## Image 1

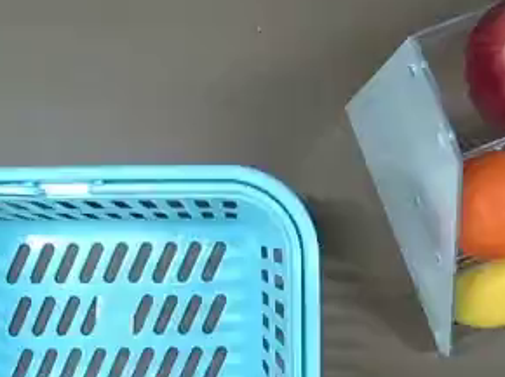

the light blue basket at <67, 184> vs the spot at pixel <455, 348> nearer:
the light blue basket at <67, 184>
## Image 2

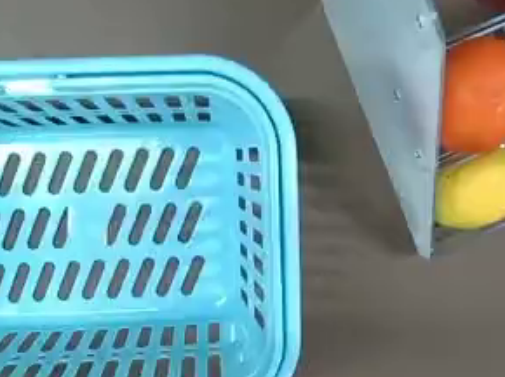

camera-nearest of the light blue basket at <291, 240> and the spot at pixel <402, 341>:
the light blue basket at <291, 240>
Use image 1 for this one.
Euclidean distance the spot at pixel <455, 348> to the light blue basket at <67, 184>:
378 millimetres
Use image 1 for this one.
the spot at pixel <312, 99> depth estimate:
616 millimetres
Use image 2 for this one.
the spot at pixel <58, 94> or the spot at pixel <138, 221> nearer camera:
the spot at pixel <58, 94>
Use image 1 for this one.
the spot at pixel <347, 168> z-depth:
613 millimetres
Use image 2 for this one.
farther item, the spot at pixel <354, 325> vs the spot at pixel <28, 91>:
the spot at pixel <354, 325>
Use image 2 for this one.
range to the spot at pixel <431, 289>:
611 millimetres
